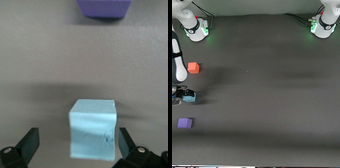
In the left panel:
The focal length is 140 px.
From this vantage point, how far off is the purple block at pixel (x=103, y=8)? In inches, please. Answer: 6.7 in
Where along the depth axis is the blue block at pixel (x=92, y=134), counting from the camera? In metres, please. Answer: 0.155 m
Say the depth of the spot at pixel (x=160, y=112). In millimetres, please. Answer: 209 mm
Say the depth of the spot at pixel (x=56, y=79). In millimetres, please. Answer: 225 mm
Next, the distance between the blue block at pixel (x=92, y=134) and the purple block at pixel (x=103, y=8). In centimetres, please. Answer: 15.4 cm
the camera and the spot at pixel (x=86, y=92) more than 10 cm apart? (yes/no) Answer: Yes
